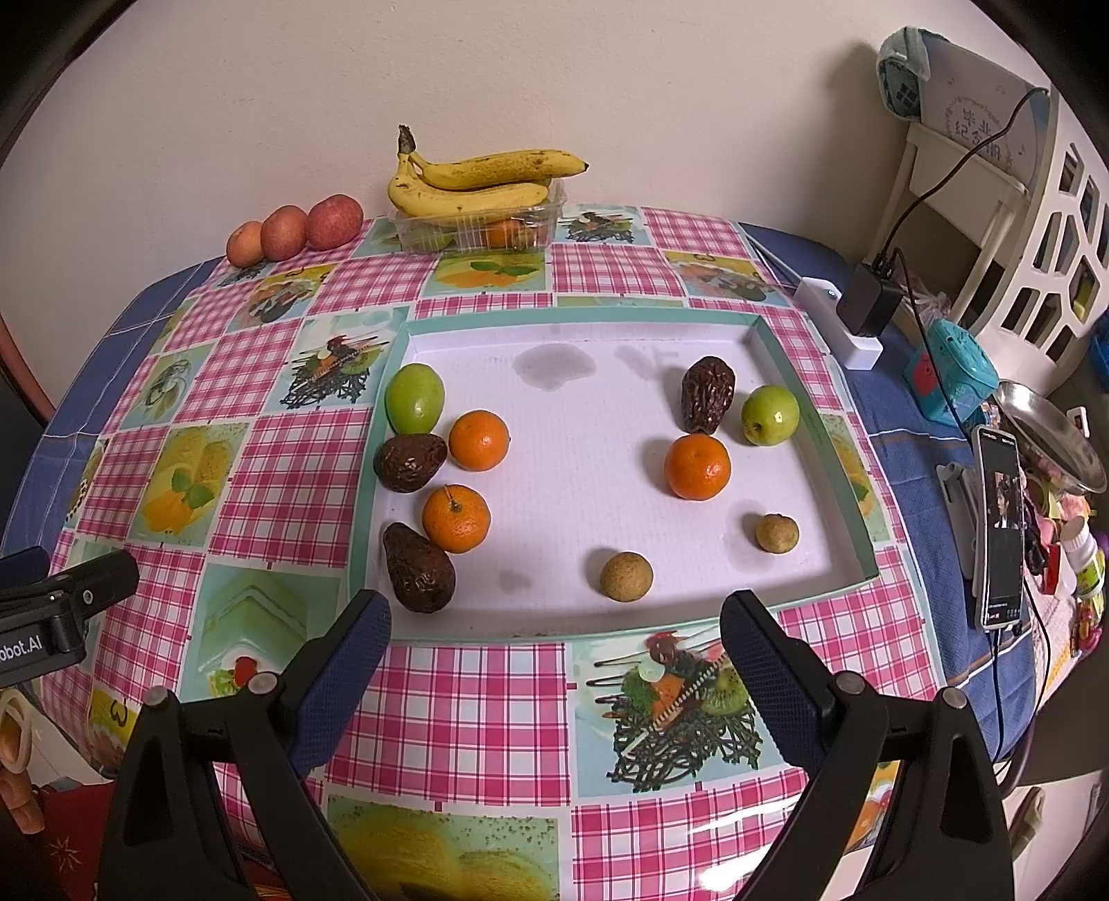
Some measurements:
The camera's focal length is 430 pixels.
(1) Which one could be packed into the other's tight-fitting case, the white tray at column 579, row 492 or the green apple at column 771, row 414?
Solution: The green apple
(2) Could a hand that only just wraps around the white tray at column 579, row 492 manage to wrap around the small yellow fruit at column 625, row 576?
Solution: Yes
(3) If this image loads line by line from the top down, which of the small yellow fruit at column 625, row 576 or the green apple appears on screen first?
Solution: The green apple
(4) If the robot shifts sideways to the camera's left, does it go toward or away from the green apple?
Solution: Away from
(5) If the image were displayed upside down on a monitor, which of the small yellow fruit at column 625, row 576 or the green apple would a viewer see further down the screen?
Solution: The green apple
